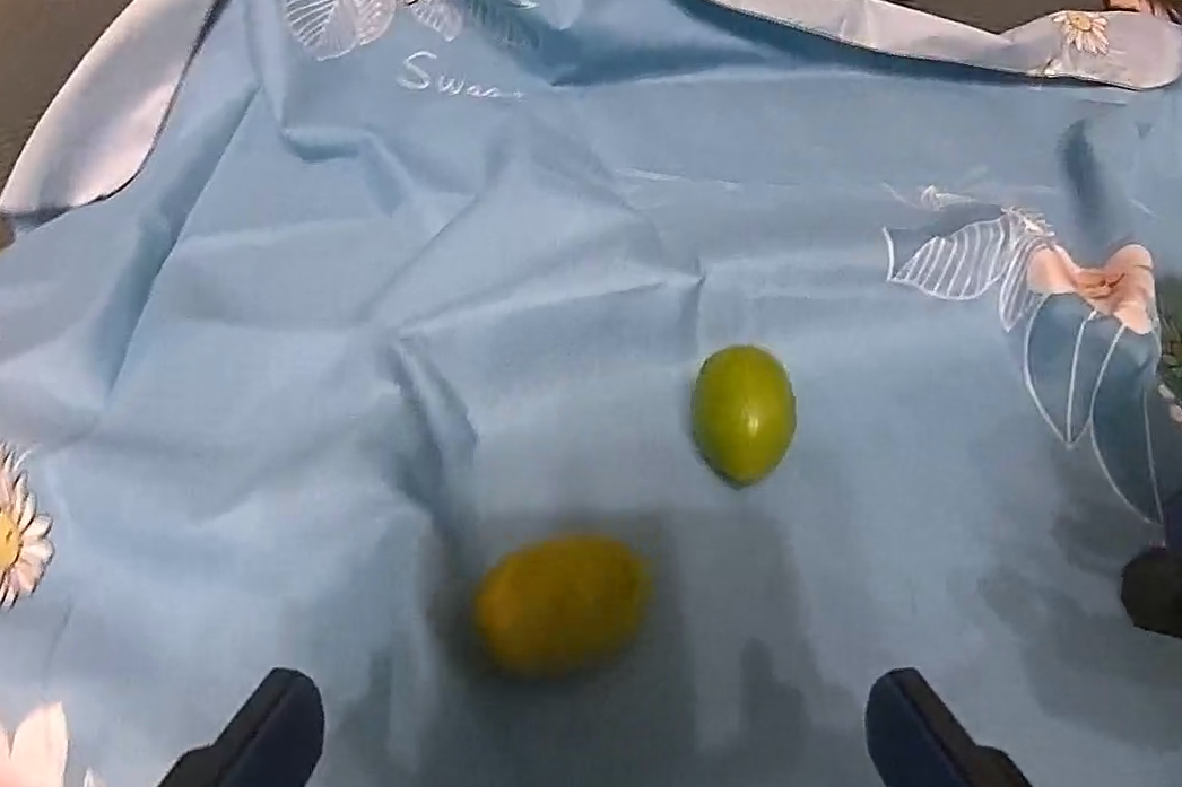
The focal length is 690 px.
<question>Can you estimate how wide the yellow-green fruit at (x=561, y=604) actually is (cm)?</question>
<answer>It measures about 4.4 centimetres.</answer>
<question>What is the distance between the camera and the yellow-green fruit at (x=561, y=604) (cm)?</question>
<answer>The camera is 16.1 centimetres from the yellow-green fruit at (x=561, y=604).</answer>
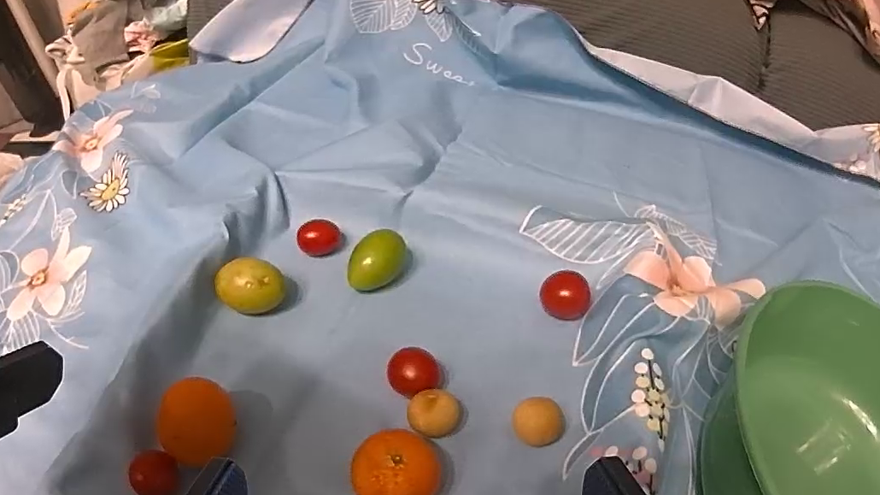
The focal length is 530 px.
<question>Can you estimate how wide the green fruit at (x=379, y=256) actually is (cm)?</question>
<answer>It measures about 4.5 centimetres.</answer>
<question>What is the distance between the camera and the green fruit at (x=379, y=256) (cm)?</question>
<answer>The camera is 32.9 centimetres from the green fruit at (x=379, y=256).</answer>
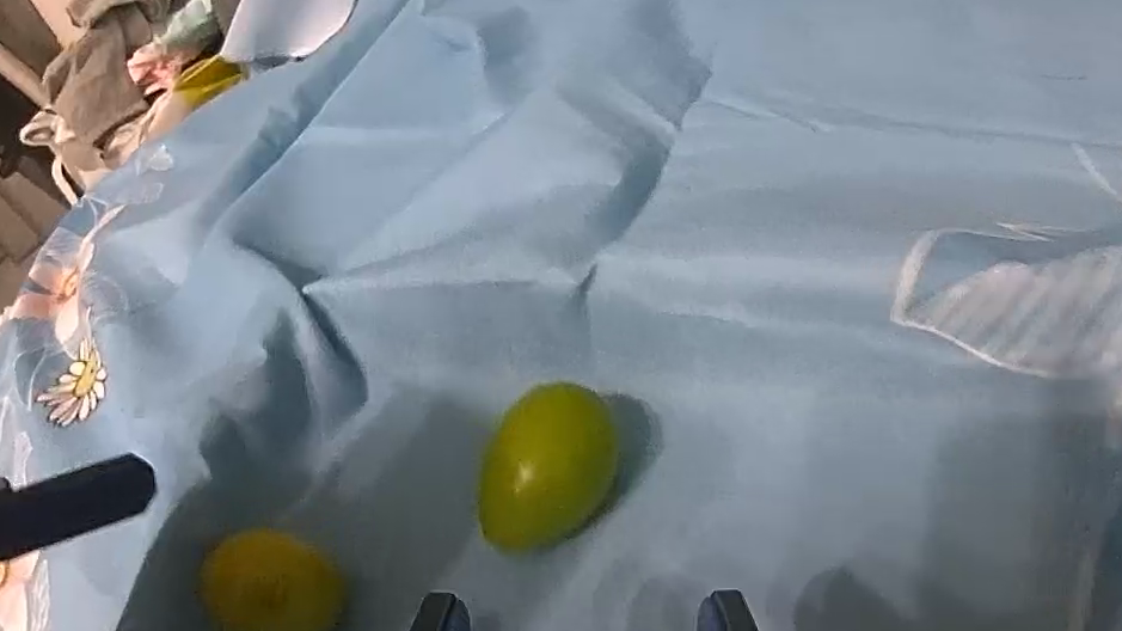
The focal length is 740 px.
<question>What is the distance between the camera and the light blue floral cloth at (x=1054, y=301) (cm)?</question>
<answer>The camera is 15.3 centimetres from the light blue floral cloth at (x=1054, y=301).</answer>
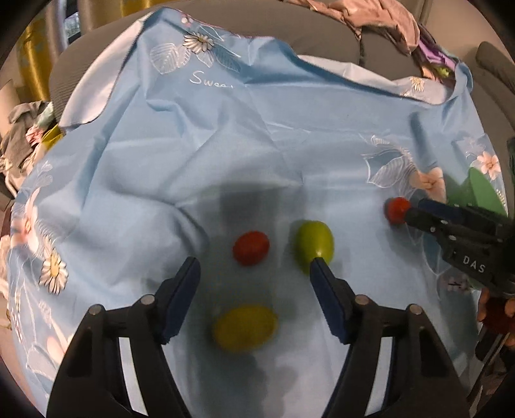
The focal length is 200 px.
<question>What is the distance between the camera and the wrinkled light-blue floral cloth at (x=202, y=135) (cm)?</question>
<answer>The camera is 21.5 centimetres from the wrinkled light-blue floral cloth at (x=202, y=135).</answer>
